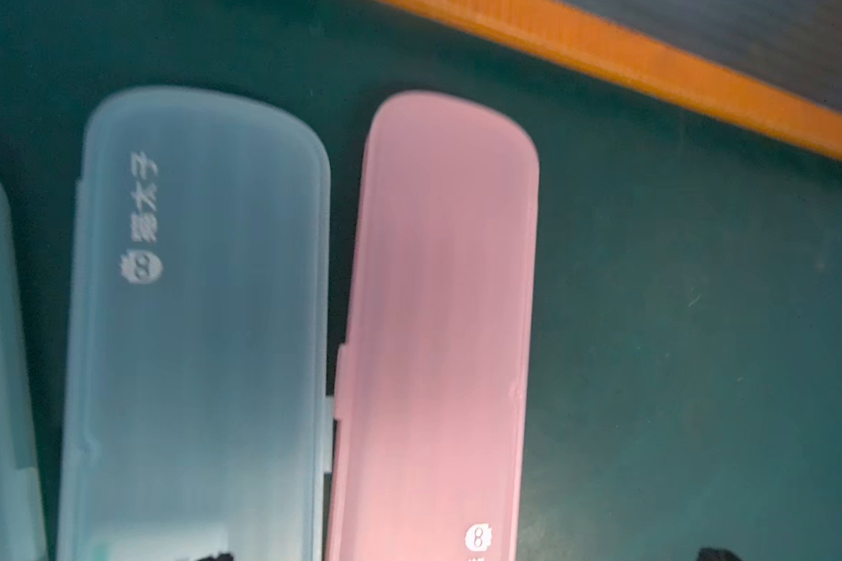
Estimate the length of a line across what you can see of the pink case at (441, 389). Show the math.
True span ~ 7.5 cm
Edges: (335, 383), (525, 395)
Apparent span = sqrt((525 - 335)**2 + (395 - 383)**2) = 190 px
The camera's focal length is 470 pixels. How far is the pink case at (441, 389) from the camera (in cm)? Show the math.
Depth = focal length * true span / apparent span = 470 * 7.5 / 190 = 18.6 cm
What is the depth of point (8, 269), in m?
0.144
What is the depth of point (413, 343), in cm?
17.8
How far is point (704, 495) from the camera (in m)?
0.249
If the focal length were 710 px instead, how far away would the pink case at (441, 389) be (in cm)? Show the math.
Depth = focal length * true span / apparent span = 710 * 7.5 / 190 = 28.0 cm
